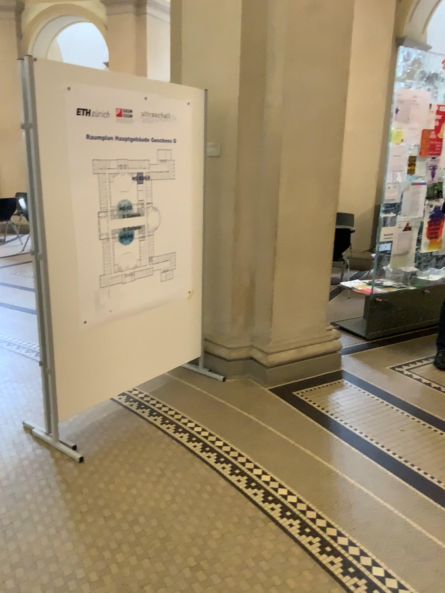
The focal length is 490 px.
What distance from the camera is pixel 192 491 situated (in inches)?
91.9

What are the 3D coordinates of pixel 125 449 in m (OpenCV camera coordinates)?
(-0.53, 0.83, 2.64)

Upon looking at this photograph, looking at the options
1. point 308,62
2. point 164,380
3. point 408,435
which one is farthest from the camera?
point 164,380

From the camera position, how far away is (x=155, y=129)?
2809mm

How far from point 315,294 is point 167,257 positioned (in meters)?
1.16

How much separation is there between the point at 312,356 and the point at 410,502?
1441 millimetres

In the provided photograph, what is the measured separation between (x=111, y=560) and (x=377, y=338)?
10.2 feet

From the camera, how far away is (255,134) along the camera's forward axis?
3.21 metres

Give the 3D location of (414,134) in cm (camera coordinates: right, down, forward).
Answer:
(159, -134, 411)

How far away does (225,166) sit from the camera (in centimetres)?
326

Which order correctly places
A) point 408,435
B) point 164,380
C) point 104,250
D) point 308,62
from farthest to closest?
point 164,380
point 308,62
point 408,435
point 104,250

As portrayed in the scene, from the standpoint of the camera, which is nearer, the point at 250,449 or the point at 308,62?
the point at 250,449

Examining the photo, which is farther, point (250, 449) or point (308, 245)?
point (308, 245)

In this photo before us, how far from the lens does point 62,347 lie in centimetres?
257

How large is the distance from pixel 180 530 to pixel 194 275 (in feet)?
5.69

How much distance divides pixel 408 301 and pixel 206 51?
9.03 feet

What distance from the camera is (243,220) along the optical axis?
3346 millimetres

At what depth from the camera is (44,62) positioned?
87.1 inches

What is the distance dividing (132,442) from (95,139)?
1.63 m

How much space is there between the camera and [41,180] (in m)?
2.31

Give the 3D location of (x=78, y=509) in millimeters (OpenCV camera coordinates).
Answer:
(-643, 956, 2191)

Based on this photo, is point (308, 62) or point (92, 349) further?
point (308, 62)

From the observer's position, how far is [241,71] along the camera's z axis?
122 inches
